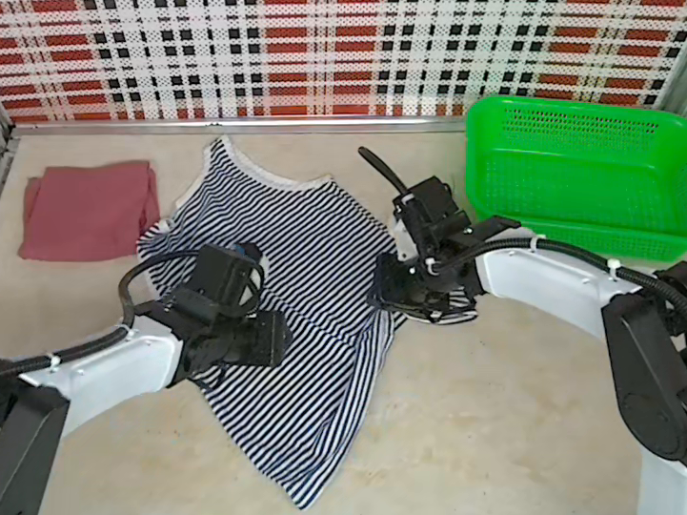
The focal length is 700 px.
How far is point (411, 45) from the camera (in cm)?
117.8
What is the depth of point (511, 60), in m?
1.203
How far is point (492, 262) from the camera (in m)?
0.679
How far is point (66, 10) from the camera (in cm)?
109.6
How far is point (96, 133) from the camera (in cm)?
126.0
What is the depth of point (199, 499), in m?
0.839
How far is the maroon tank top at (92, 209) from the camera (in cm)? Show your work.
True size ~ 21.1 cm
Opposite edges: (24, 209), (159, 209)
Size in pixels = 159 - 24 = 135 px
Depth = focal length * true size / size in pixels = 700 * 21.1 / 135 = 109.4 cm
